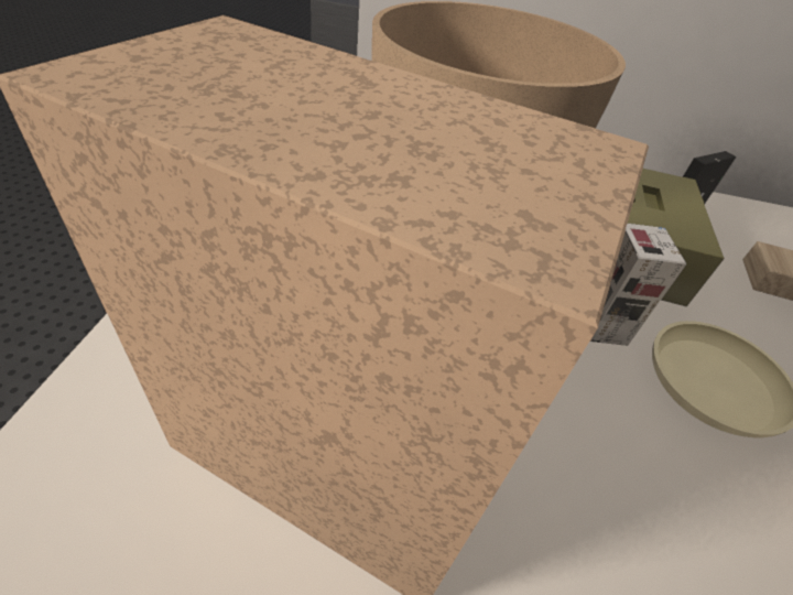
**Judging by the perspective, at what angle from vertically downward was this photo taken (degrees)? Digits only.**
46

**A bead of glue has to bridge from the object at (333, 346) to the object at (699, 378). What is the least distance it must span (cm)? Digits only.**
13.9

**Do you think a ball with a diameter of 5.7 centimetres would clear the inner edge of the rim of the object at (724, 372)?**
Yes.

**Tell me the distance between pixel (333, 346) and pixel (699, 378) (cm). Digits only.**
31.7

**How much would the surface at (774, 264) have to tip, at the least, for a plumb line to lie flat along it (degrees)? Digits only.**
89

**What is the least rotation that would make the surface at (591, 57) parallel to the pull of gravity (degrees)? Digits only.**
2

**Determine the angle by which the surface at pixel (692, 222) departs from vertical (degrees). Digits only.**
90

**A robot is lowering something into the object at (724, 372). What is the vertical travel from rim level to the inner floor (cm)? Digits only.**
1.2

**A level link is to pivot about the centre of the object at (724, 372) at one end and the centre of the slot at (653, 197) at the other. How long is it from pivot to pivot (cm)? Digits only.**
16.0

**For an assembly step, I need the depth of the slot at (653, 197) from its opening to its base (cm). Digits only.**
0.7

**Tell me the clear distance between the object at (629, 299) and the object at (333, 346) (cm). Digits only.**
13.6

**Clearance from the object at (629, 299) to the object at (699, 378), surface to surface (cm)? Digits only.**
1.2

